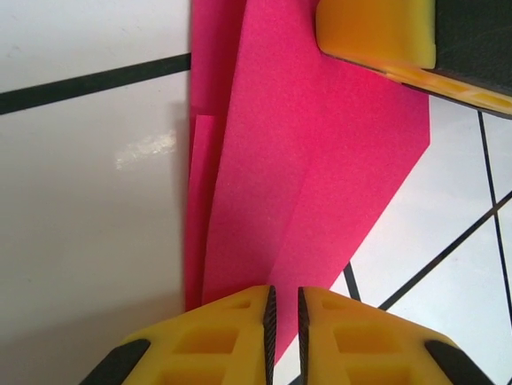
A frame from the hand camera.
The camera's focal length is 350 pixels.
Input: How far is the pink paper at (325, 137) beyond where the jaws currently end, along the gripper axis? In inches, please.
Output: 1.3
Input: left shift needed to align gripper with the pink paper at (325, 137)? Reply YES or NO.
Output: NO
